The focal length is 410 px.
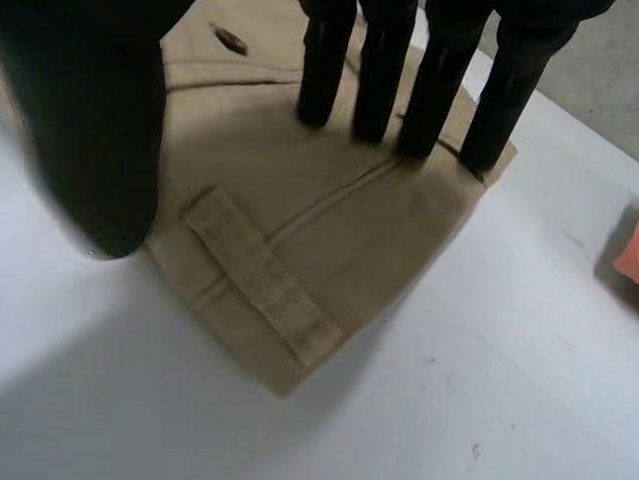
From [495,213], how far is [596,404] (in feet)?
0.408

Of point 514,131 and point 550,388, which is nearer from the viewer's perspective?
point 550,388

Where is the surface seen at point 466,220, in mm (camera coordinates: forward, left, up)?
(247, -89, 12)

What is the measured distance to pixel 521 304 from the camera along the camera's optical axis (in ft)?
0.712

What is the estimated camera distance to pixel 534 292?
0.756 feet

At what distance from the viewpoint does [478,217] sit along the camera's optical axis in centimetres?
25.7

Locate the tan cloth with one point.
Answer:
(302, 225)

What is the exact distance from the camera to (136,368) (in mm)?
118

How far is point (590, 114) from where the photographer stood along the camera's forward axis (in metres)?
0.578

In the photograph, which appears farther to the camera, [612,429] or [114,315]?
[612,429]

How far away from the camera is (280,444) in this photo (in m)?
0.121

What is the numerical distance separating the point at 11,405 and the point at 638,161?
72.5cm

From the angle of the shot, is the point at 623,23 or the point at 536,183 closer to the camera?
the point at 536,183

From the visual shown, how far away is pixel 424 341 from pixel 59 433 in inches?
5.08

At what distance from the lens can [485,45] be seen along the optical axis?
60.8 cm

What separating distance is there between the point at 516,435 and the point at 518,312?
0.071 m

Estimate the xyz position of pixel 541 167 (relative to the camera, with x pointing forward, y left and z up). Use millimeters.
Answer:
(367, -201, 65)

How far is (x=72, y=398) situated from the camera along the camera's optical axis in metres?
0.106
